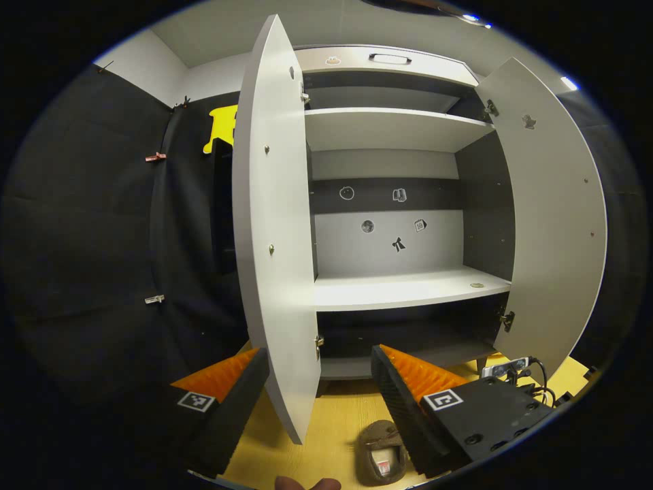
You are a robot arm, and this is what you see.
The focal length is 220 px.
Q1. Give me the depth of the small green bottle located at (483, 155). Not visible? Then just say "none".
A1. none

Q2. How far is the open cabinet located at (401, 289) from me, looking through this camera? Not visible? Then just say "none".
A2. 463 millimetres

